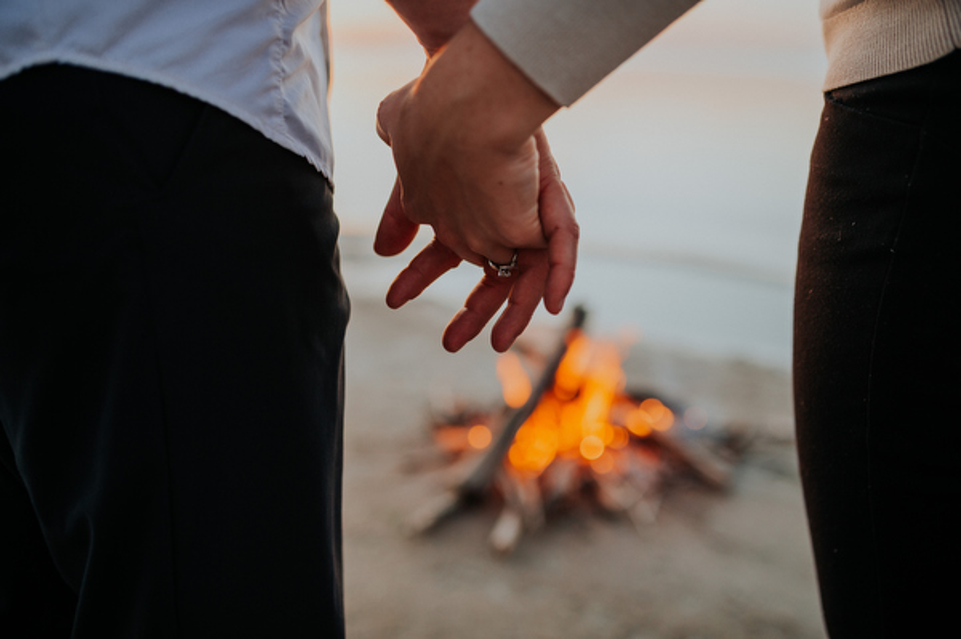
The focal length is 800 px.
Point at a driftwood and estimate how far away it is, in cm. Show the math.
Pixel: (497, 449)
Edges: (423, 532), (587, 313)
Size in the image = √((587 − 423)² + (532 − 313)²) = 274 px
Actual size ≈ 57.0 cm
Distance = focal length × actual size ÷ size in the image = 800 × 57.0 ÷ 274 = 166.4 cm
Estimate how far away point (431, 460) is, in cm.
188.5
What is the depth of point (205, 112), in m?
0.643
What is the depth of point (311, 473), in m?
0.706
